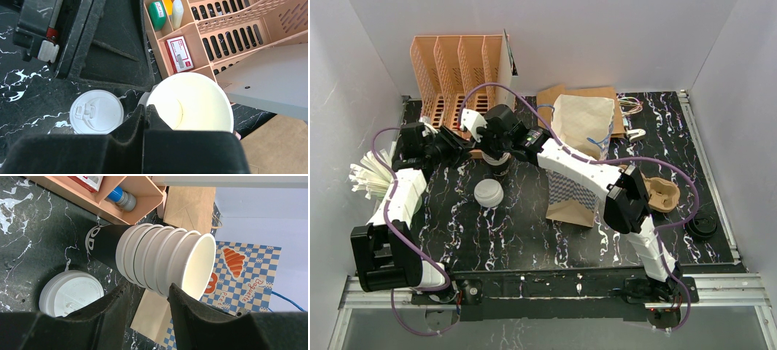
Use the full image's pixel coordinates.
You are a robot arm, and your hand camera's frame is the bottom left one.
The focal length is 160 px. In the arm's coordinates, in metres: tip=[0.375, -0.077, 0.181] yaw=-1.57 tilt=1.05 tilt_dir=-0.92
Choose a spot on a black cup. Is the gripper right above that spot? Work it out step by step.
Black cup: pixel (103, 243)
Where the gripper would land: (63, 255)
Offset right in the picture ≈ 0.028 m
Offset up in the picture ≈ 0.023 m
Picture right, in the arm's axes = (cos(yaw), sin(yaw)) = (cos(-1.57), sin(-1.57)) = (0.001, -1.000)
Picture up, in the arm's axes = (-sin(yaw), cos(yaw)) = (1.000, 0.001)
Move = offset right × picture right + offset up × picture up = 0.028 × (0.001, -1.000) + 0.023 × (1.000, 0.001) = (0.023, -0.028) m
Target = tip + move = (0.375, -0.077) + (0.023, -0.028) = (0.398, -0.105) m
Length of the move = √(0.023² + (-0.028)²) = 0.036 m
Lined up (within 0.02 m)? 0.036 ≥ 0.02, so no
